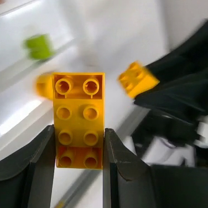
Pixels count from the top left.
How wide does the hand have to open to take the long yellow brick near (78, 118)? Roughly is fine.
Answer: 0.03 meters, roughly.
If you measured the long yellow brick near (78, 118) with a tape, what would you get along its longest side? Roughly is fine.
Answer: I'd guess 0.06 meters.
